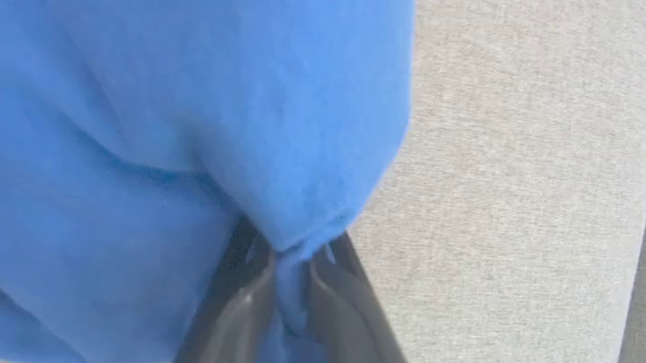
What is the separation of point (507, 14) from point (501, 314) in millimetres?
152

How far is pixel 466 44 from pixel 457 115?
3.4cm

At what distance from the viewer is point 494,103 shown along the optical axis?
224mm

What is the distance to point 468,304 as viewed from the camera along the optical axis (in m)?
0.231

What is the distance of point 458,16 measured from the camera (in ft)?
0.698

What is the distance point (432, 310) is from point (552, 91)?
0.129 m

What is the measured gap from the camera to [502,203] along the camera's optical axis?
0.233m

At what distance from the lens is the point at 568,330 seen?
262 millimetres

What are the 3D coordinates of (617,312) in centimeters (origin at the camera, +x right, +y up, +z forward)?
(17.8, -8.0, 28.8)

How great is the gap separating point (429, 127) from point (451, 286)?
0.259 feet

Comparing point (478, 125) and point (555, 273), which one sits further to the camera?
point (555, 273)

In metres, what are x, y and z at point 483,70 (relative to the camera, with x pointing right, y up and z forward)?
(0.077, 0.054, 0.220)

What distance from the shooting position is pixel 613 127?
26.1cm

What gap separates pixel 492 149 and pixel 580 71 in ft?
0.234

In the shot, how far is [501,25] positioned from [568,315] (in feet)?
0.533

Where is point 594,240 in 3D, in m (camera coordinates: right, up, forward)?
(0.151, -0.033, 0.263)

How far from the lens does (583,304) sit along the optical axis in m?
0.264

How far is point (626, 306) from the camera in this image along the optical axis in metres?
0.294

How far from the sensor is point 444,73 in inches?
8.34

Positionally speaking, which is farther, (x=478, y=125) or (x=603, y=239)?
(x=603, y=239)
